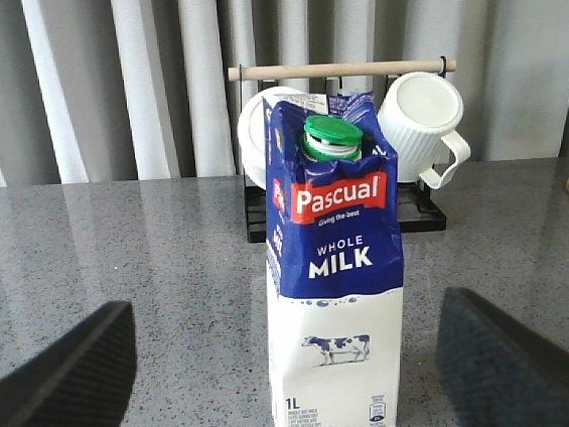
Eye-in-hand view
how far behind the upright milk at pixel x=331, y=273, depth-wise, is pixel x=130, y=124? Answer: Close to 17.3 inches.
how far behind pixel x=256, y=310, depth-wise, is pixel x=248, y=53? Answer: Close to 8.5 inches.
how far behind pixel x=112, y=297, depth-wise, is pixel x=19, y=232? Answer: Close to 4.9 inches.
